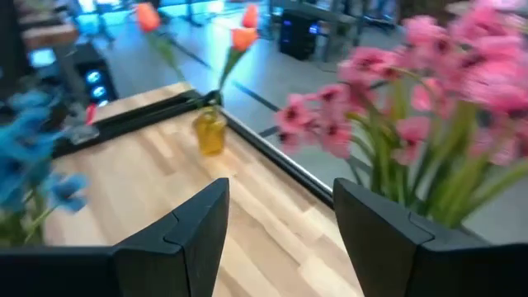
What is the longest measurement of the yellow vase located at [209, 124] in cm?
That's around 11.1cm.
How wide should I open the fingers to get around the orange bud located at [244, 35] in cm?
The orange bud located at [244, 35]: about 3.6cm.
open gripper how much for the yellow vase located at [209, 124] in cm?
Around 6.8cm, I'd say.
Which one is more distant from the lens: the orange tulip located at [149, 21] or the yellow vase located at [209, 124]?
The yellow vase is further away.
